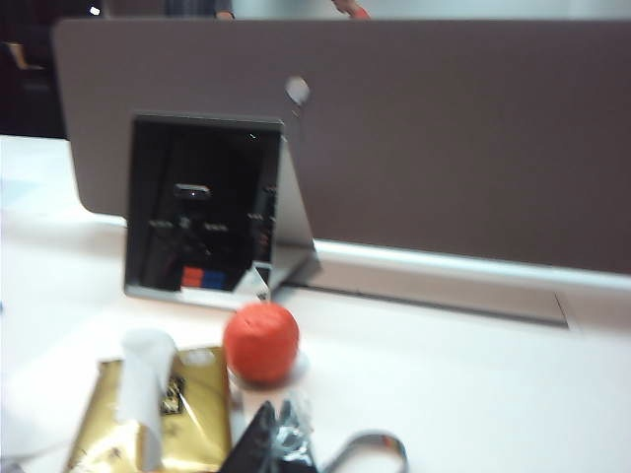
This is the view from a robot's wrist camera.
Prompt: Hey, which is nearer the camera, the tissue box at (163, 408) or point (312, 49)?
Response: tissue box at (163, 408)

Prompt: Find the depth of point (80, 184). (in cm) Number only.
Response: 79

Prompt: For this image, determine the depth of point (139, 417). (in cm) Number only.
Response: 26

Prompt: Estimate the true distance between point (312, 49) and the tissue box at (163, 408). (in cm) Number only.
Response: 49

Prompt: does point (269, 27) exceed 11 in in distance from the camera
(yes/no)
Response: Yes.

